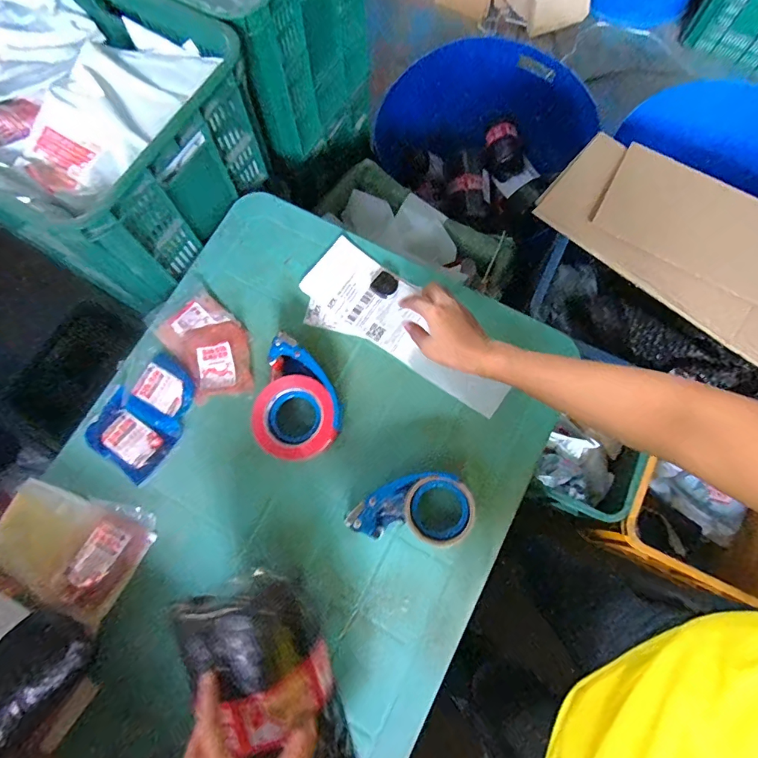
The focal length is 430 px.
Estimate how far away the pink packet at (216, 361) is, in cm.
63.0
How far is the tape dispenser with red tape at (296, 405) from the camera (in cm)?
59.5
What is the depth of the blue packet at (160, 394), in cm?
61.9
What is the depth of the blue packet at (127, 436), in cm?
60.7
